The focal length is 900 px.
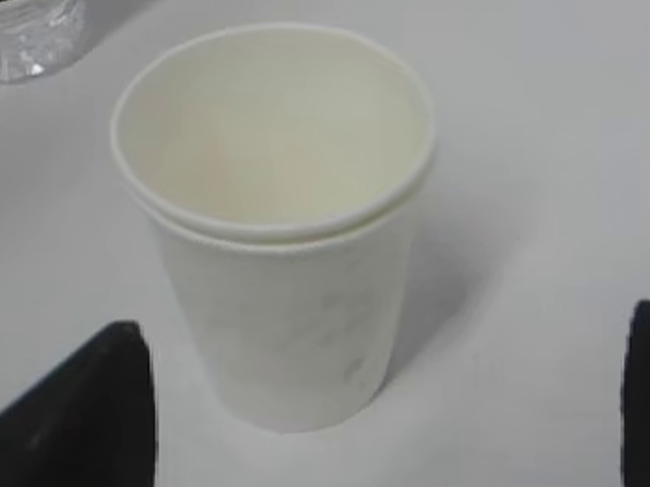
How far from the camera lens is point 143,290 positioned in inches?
11.42

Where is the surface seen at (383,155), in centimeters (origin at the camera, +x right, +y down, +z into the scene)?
(1.4, -2.2, 22.4)

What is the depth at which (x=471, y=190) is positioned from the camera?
12.46 inches

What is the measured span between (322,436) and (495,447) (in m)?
0.047

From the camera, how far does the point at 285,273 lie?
0.193 m

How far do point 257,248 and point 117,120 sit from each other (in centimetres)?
4.5

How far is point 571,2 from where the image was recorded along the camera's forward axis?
404 millimetres

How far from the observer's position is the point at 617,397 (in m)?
0.254

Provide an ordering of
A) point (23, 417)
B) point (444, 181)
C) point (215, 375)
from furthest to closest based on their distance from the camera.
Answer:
point (444, 181), point (215, 375), point (23, 417)

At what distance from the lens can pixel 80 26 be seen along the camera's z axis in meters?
0.381

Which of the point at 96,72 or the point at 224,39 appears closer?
the point at 224,39

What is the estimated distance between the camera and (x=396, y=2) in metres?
0.408

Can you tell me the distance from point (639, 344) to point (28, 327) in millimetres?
212

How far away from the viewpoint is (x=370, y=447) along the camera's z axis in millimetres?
247

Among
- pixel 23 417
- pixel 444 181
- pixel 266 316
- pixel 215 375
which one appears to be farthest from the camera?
pixel 444 181

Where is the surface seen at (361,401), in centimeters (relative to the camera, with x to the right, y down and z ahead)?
(1.0, 4.3, 25.0)

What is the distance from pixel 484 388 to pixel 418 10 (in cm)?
20.6

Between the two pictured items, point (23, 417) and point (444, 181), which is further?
point (444, 181)

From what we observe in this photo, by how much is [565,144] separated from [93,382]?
26.4 cm

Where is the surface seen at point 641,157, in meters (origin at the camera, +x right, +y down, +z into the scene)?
(0.117, -0.032, 0.326)

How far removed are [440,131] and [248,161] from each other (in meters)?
0.121

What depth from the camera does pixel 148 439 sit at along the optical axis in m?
0.118

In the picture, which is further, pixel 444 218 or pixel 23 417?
pixel 444 218
